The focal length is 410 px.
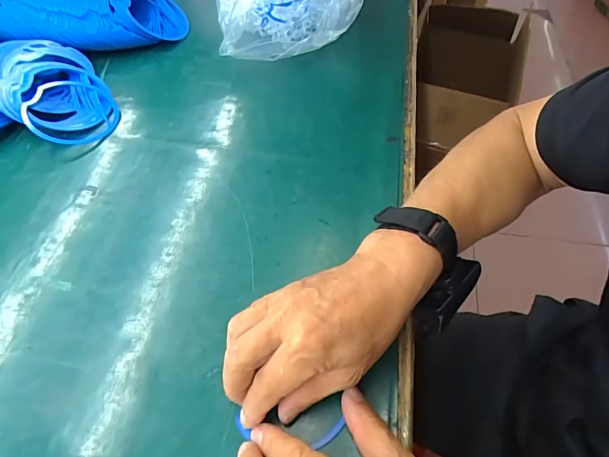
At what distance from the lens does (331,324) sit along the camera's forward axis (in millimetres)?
270

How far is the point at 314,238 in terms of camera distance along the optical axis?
39.2 centimetres

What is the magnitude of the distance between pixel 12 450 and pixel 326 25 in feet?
1.766

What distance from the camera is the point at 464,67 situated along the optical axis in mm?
1352

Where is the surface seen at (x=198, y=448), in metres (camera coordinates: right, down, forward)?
(-0.070, 0.148, 0.311)

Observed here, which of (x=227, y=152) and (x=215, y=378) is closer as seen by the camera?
(x=215, y=378)

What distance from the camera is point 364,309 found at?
0.281 meters

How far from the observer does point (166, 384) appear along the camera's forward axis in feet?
1.102

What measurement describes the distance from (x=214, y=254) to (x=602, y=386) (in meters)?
0.330

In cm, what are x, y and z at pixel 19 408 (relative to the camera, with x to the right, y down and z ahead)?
(-20.4, 12.7, 33.9)

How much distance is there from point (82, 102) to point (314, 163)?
0.306 m

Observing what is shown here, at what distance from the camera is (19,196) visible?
45.7 cm

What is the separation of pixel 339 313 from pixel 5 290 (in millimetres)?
304

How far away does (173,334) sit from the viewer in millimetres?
357

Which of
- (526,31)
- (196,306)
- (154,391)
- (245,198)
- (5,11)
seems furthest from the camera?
(526,31)

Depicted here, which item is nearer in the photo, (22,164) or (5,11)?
(22,164)

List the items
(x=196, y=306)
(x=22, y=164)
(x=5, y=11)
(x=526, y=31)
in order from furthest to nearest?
(x=526, y=31) → (x=5, y=11) → (x=22, y=164) → (x=196, y=306)

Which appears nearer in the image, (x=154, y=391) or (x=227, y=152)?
(x=154, y=391)

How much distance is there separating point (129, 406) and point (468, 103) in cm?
93.7

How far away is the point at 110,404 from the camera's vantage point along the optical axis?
0.334 m

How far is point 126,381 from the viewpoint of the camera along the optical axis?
1.121ft

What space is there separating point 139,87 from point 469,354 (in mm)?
548

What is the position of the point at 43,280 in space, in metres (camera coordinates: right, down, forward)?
(-0.228, 0.042, 0.396)
